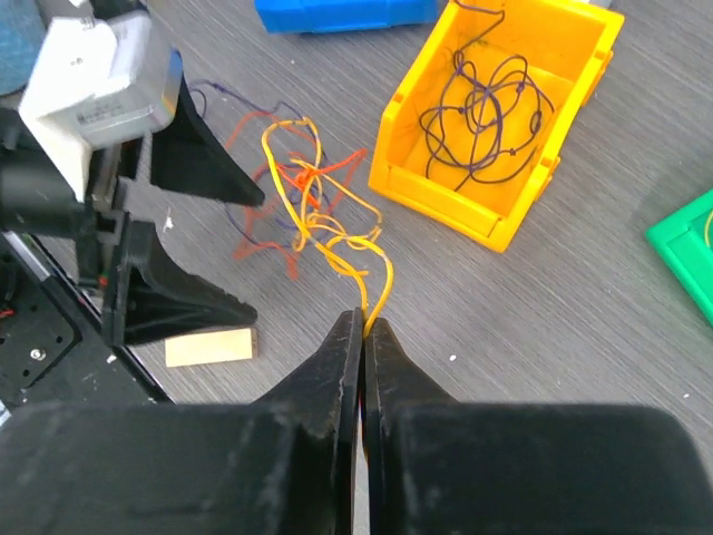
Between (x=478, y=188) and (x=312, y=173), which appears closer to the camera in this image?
(x=478, y=188)

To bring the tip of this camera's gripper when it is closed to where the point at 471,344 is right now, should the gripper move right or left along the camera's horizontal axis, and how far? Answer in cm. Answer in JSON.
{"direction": "right", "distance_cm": 9.0}

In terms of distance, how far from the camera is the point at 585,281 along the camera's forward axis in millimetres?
374

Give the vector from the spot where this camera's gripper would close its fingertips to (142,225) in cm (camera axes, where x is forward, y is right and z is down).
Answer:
(6.2, -9.5, -3.5)

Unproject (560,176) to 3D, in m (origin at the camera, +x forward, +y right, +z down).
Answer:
(0.393, 0.170, -0.075)

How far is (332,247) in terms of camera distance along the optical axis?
16.22 inches

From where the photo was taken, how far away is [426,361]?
0.38 m

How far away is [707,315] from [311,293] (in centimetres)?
29.7

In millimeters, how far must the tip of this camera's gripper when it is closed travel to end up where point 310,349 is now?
258

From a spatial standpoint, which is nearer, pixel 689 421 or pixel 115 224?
pixel 115 224

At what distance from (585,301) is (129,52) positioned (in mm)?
343

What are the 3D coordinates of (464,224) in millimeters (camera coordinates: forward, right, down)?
(365, 82, -33)

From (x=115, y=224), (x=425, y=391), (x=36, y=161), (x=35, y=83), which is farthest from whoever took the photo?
(x=115, y=224)

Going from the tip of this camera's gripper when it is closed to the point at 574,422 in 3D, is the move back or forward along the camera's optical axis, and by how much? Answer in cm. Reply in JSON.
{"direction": "back", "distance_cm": 11.6}

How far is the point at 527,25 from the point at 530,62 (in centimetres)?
4.2

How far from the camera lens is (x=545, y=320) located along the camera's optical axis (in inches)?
14.70

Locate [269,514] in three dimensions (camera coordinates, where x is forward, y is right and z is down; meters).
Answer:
(0.032, -0.006, 0.017)

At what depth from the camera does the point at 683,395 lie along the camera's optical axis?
0.35m

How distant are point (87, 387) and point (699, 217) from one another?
499mm

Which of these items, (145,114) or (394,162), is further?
(394,162)

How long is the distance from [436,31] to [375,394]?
333 millimetres

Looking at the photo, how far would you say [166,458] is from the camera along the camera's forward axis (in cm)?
3.2

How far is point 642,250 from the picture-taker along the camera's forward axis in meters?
0.37

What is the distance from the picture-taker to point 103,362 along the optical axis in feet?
1.39

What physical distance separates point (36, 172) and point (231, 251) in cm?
20.6

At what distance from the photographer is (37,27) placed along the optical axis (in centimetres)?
48.5

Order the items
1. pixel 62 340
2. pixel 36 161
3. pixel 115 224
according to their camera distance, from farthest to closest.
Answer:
pixel 62 340
pixel 115 224
pixel 36 161
